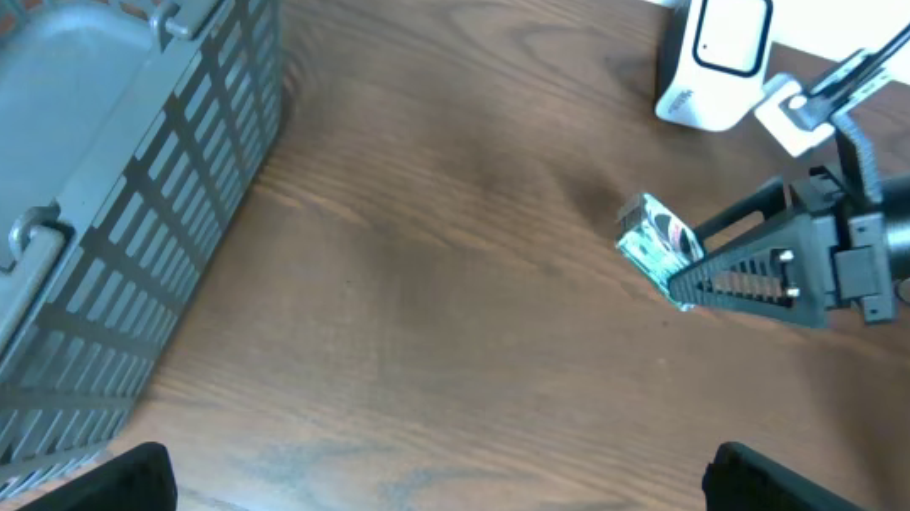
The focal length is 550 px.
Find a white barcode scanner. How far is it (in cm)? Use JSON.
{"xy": [714, 49], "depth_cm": 52.8}
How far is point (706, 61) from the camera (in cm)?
52.8
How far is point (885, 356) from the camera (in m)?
0.548
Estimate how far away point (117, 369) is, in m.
0.359
